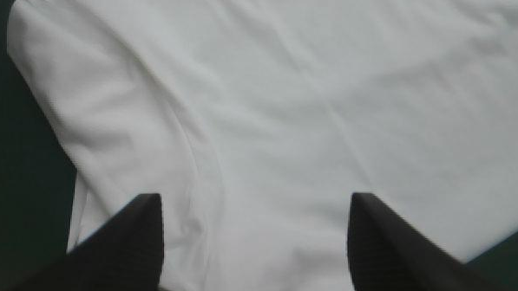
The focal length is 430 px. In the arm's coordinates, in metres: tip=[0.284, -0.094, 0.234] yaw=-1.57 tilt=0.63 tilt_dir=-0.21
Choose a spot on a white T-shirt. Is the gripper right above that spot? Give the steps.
White T-shirt: pixel (253, 73)
Where the gripper would land: (222, 223)
Offset right in the picture ≈ 0.023 m
Offset up in the picture ≈ 0.101 m
Picture right, in the arm's axes = (cos(yaw), sin(yaw)) = (cos(-1.57), sin(-1.57)) = (0.001, -1.000)
Picture up, in the arm's axes = (-sin(yaw), cos(yaw)) = (1.000, 0.001)
Move = offset right × picture right + offset up × picture up = 0.023 × (0.001, -1.000) + 0.101 × (1.000, 0.001) = (0.101, -0.023) m
Target = tip + move = (0.284, -0.094) + (0.101, -0.023) = (0.385, -0.117) m
Distance to move = √(0.101² + (-0.023)²) = 0.104 m
Lined up (within 0.02 m)? 0.104 ≥ 0.02, so no
